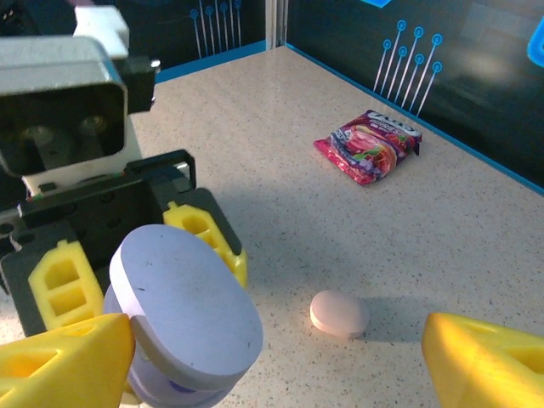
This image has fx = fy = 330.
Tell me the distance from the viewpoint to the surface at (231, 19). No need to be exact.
77 cm
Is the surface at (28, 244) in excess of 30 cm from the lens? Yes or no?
no
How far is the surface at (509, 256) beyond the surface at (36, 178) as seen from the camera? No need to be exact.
27 cm
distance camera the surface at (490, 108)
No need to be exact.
52 cm
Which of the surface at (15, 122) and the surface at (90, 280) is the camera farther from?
the surface at (90, 280)
